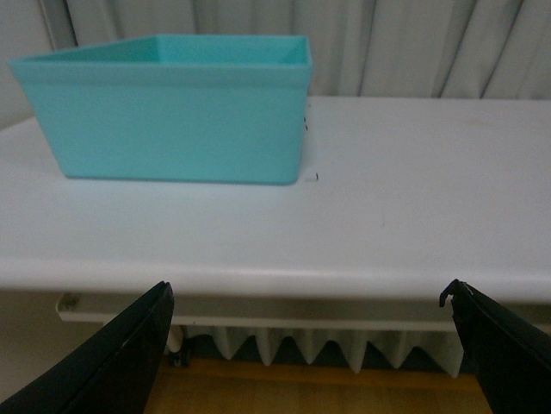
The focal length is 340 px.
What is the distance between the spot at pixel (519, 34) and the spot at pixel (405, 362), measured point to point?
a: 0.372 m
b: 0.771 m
b: 0.771 m
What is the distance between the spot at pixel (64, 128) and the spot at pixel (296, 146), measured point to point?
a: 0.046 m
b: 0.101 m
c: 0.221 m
c: 0.221 m
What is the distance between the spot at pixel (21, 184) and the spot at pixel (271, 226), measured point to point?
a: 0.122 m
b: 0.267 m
b: 0.267 m
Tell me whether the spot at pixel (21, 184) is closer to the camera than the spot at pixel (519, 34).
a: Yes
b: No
a: Yes
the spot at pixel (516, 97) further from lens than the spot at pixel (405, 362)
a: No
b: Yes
a: No
